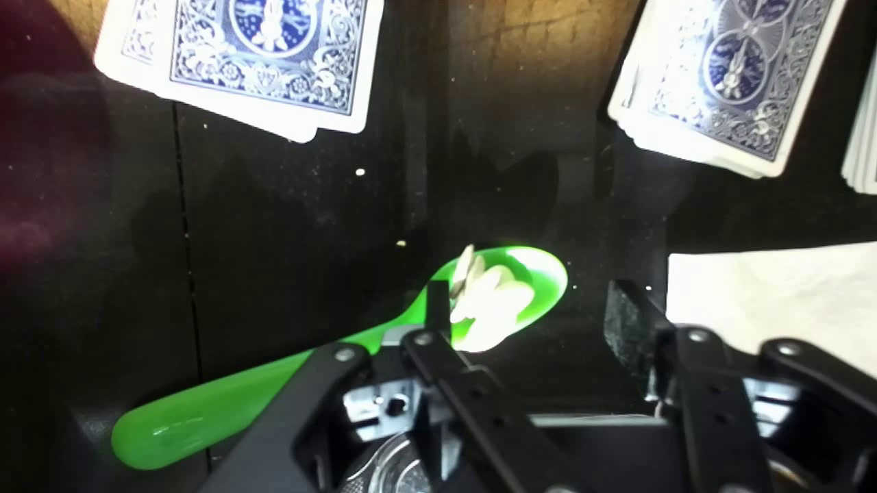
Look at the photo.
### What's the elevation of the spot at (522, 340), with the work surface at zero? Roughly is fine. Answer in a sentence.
Its height is 0 cm.

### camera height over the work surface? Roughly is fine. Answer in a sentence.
The camera is at 17 cm.

